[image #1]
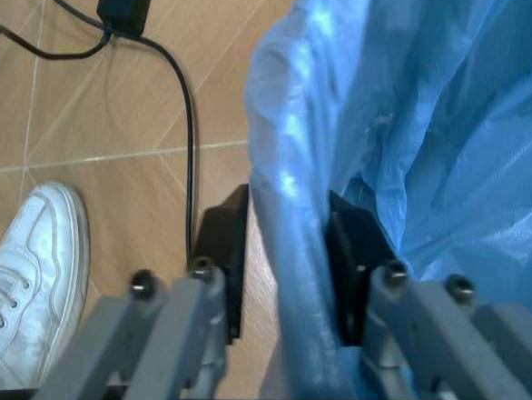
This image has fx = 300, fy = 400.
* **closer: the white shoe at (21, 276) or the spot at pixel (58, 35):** white shoe at (21, 276)
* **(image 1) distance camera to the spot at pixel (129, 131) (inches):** 15
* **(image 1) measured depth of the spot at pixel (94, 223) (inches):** 14
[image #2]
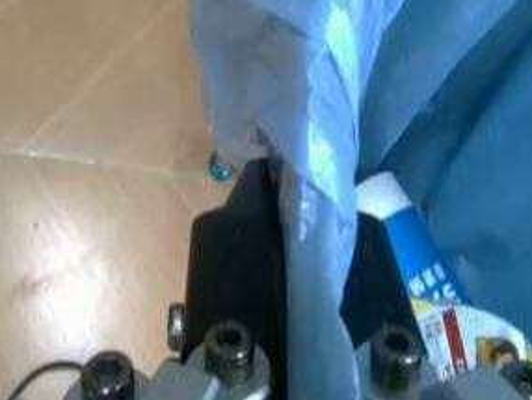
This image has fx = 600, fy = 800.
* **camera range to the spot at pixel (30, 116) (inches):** 32
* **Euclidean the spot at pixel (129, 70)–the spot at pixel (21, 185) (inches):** 8
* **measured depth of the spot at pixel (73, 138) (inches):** 33
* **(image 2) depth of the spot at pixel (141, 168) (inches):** 33
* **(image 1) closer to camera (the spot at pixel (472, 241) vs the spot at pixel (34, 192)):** spot at pixel (472, 241)
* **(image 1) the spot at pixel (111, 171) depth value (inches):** 15
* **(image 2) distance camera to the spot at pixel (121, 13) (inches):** 34
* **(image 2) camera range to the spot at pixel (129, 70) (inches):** 34
